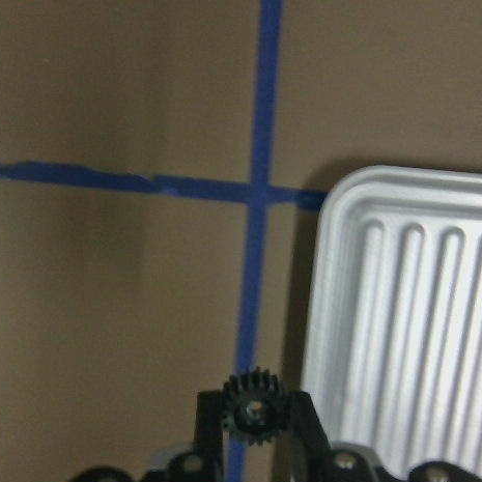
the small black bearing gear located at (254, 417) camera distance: 15 cm
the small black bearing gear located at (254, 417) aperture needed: 2 cm
